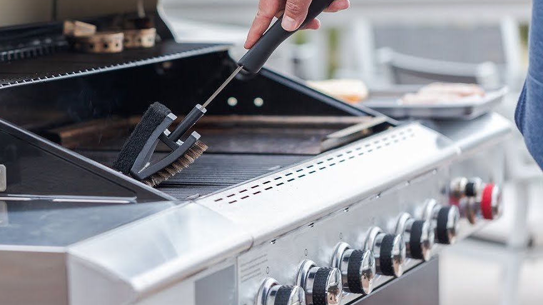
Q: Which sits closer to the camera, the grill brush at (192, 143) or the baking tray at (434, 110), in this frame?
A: The grill brush, I think.
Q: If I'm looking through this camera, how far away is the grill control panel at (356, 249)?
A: Looks like 2.04 m.
